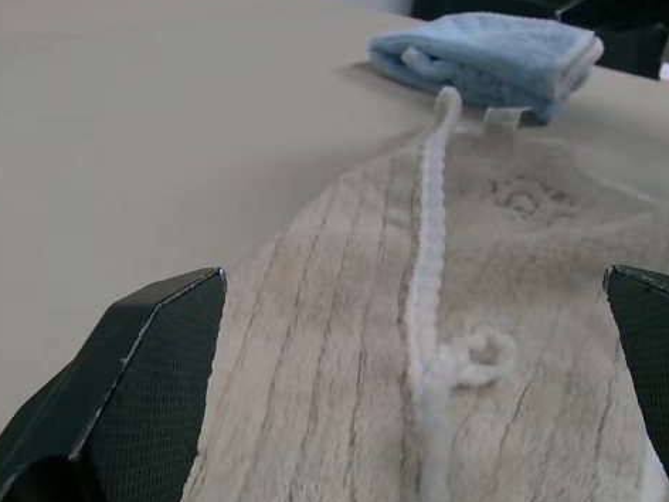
[INFO] estimated 3D distance, the point at column 353, row 324 to the point at column 464, row 149: 19.1 centimetres
[INFO] which farther the point at column 464, row 149 or the point at column 390, row 189: The point at column 464, row 149
[INFO] the point at column 628, row 448 camera depth: 15.3 centimetres
[INFO] depth order the point at column 630, row 159 vs the point at column 241, row 362 - farther: The point at column 630, row 159
[INFO] nearer item, the point at column 353, row 324 vs the point at column 304, row 247: The point at column 353, row 324
[INFO] the point at column 630, row 159 ↔ the point at column 390, row 189 distance: 19.9 centimetres
[INFO] Euclidean the point at column 304, row 247–the point at column 241, row 362: 6.6 centimetres
